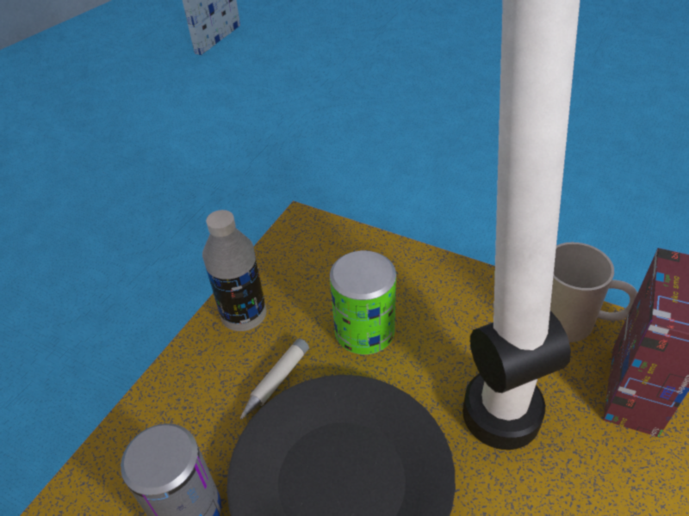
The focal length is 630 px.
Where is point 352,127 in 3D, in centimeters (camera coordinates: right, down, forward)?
(2.9, -45.5, 219.0)

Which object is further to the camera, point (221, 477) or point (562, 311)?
point (562, 311)

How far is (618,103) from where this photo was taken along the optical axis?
7.291ft

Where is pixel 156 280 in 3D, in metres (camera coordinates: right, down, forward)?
(-0.516, 0.063, 1.721)

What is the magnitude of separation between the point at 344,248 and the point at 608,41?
2.147m

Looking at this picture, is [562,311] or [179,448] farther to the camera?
[562,311]

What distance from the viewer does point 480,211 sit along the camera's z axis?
1858mm

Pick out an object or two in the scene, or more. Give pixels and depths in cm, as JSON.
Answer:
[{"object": "can", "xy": [363, 301], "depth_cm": 67.8}, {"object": "mug", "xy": [584, 302], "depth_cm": 69.9}, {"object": "marker", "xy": [276, 376], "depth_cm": 71.7}, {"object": "box", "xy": [653, 349], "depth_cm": 57.8}]

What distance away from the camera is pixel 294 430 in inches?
26.74

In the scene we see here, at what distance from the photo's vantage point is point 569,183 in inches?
76.01

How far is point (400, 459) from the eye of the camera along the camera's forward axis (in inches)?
25.76

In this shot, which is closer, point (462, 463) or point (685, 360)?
point (685, 360)

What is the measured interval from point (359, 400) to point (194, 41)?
222.9 centimetres

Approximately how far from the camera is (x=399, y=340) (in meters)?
0.765

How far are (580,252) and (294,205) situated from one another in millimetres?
418

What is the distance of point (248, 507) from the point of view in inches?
24.12

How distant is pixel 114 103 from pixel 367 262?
197.4cm

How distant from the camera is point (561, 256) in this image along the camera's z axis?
29.46 inches
